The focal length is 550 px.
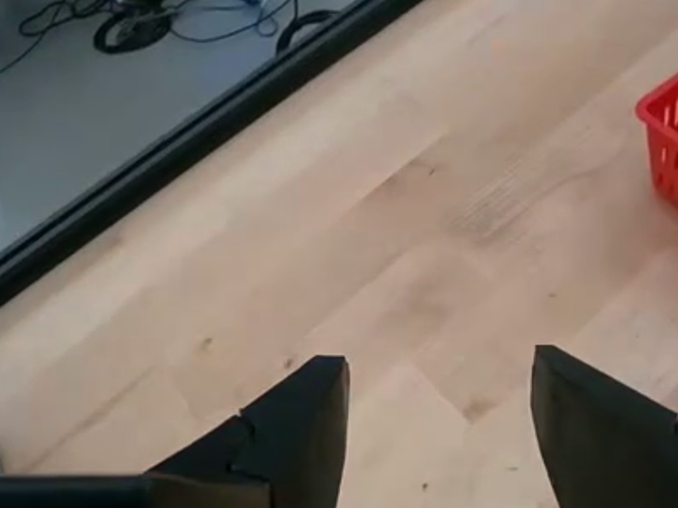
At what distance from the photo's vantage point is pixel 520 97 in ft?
1.090

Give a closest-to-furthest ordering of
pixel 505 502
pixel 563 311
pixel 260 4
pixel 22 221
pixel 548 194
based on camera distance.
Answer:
1. pixel 505 502
2. pixel 563 311
3. pixel 548 194
4. pixel 22 221
5. pixel 260 4

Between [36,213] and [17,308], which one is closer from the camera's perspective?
[17,308]

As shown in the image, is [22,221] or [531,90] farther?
[22,221]

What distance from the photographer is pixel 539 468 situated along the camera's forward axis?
0.224m

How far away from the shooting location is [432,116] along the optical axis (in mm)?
345

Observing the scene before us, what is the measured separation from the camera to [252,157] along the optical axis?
0.372m

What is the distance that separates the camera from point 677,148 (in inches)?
8.96

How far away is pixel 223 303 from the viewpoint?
0.317 meters

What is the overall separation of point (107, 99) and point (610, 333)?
2067 millimetres

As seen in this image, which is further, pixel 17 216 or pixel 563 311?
pixel 17 216

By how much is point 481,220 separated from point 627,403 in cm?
22.7

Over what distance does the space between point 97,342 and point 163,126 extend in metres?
1.616

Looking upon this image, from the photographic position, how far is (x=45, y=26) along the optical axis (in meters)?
2.421

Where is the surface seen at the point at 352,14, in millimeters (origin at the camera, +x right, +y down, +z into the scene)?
(11, -172, 399)

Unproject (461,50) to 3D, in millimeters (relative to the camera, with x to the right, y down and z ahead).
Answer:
(83, -138, 369)

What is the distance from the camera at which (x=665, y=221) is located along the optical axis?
26.4cm

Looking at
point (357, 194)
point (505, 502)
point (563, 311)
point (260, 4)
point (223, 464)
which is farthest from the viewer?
point (260, 4)

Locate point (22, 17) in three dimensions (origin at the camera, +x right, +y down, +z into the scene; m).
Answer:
(-1.351, -1.015, 2.504)

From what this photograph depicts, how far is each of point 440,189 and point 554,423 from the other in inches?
9.29

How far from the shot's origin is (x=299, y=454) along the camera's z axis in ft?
0.226

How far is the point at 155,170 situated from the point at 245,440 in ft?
1.091

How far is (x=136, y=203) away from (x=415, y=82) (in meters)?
0.201
